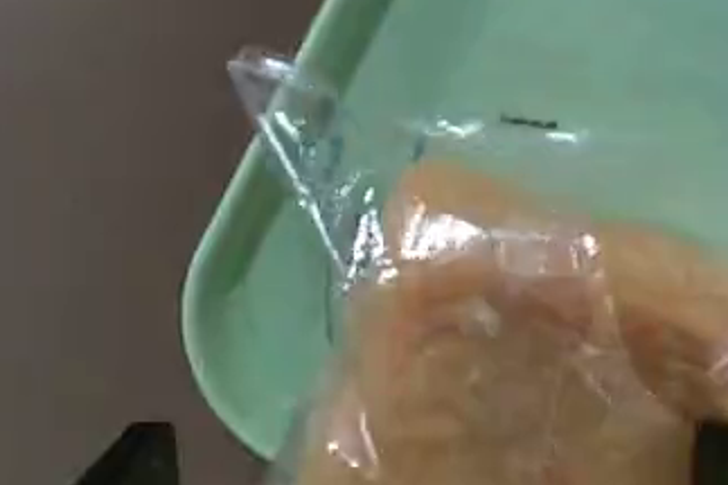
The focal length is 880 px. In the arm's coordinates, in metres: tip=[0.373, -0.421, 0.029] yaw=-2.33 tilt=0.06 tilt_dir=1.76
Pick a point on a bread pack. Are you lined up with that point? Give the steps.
Bread pack: at (528, 447)
Going straight down, the gripper lands at: (439, 438)
Offset right in the picture ≈ 0.016 m
Offset up in the picture ≈ 0.004 m
Picture right, in the arm's axes = (cos(yaw), sin(yaw)) = (cos(-2.33), sin(-2.33)) = (-0.688, -0.725)
Picture up, in the arm's axes = (-sin(yaw), cos(yaw)) = (0.725, -0.688)
Move = offset right × picture right + offset up × picture up = 0.016 × (-0.688, -0.725) + 0.004 × (0.725, -0.688) = (-0.008, -0.014) m
New position = tip + move = (0.373, -0.421) + (-0.008, -0.014) = (0.365, -0.435) m
Distance to move = √((-0.008)² + (-0.014)²) = 0.016 m
Lined up (within 0.02 m)? 0.016 < 0.02, so yes
